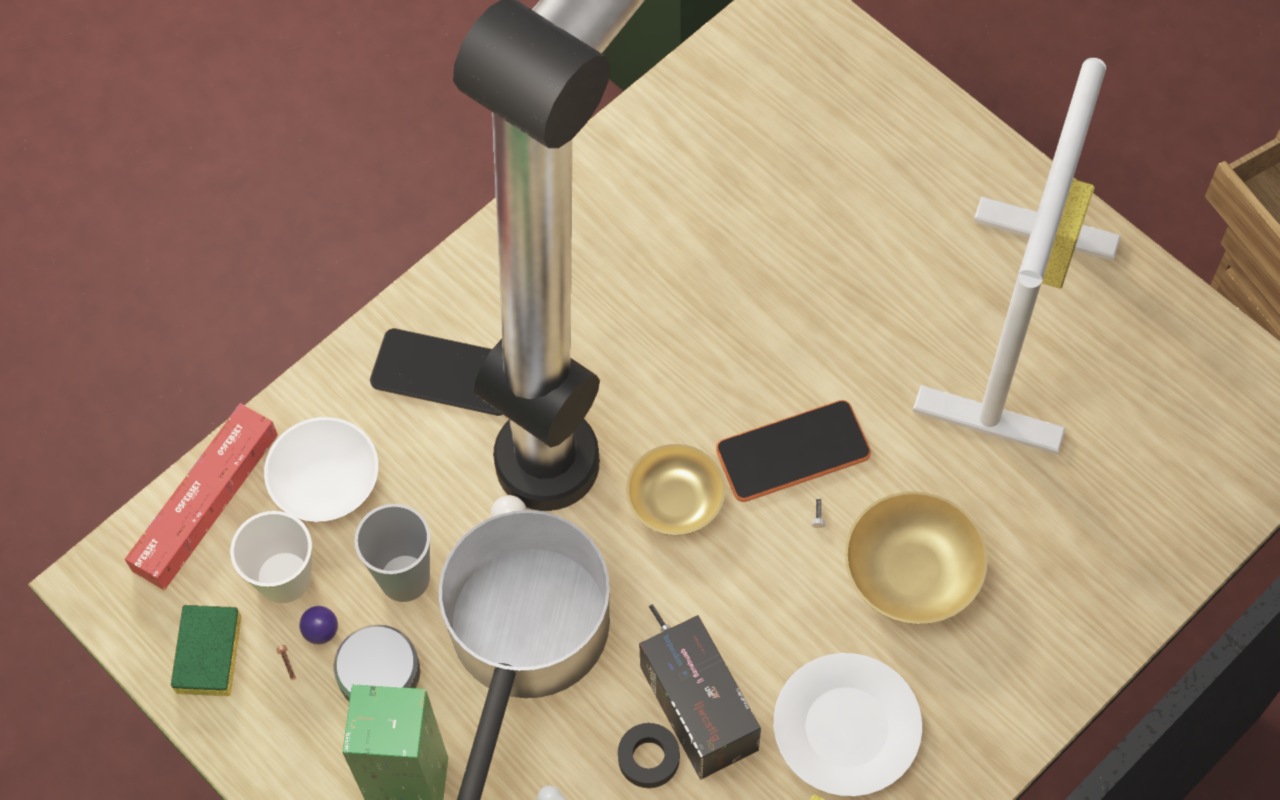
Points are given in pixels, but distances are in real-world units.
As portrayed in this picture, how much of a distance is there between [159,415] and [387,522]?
1211 mm

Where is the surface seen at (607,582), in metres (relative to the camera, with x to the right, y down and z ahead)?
(-0.032, 0.182, 2.197)

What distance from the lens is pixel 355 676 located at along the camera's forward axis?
222.2cm

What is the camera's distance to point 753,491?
2.332m

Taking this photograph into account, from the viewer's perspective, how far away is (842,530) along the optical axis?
2.319 meters

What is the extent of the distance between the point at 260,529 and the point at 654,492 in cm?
41.2

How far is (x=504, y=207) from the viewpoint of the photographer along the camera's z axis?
1.882 m

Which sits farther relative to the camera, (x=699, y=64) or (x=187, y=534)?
(x=699, y=64)

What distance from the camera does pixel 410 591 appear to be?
7.420 feet

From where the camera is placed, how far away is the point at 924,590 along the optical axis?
89.93 inches

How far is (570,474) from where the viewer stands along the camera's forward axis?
231.5 cm

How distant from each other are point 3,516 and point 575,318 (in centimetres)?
125.1

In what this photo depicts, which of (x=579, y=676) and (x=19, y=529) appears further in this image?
(x=19, y=529)

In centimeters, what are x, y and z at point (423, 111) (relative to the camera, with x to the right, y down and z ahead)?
(-35.2, -46.9, 358.8)

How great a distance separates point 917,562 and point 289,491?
665 millimetres

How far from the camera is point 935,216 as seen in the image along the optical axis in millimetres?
2484

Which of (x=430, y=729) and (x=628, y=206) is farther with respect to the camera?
(x=628, y=206)
